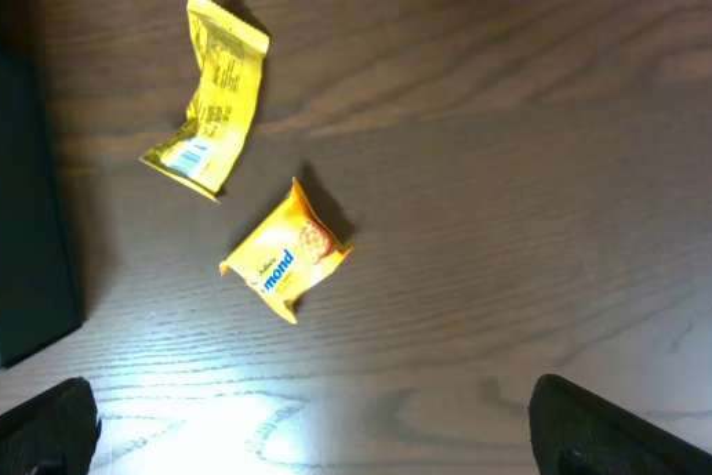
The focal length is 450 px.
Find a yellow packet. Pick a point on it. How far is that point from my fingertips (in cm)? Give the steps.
Where the fingertips would meet: pixel (305, 411), depth ≈ 9.5 cm
Yellow packet: pixel (290, 254), depth ≈ 27.6 cm
Ahead = object depth - fingertip depth = 27.6 - 9.5 = 18.1 cm
Right of the fingertips ≈ -0.9 cm
Down from the fingertips ≈ -3.0 cm
Total distance = sqrt(ahead^2 + right^2 + down^2) = sqrt(18.1^2 + (-0.9)^2 + (-3.0)^2) = 18.4 cm
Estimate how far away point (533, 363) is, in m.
0.31
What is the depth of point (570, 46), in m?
0.28
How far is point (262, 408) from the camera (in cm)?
31.6
